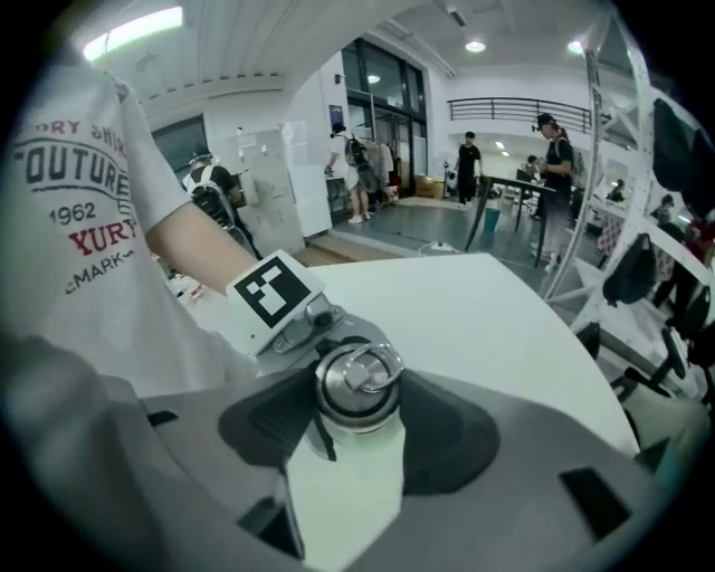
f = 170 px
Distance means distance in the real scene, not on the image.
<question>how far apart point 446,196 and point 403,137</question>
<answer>7.4 feet.</answer>
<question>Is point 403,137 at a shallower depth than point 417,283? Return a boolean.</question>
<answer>False</answer>
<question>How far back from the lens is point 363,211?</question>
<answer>9.0 feet.</answer>
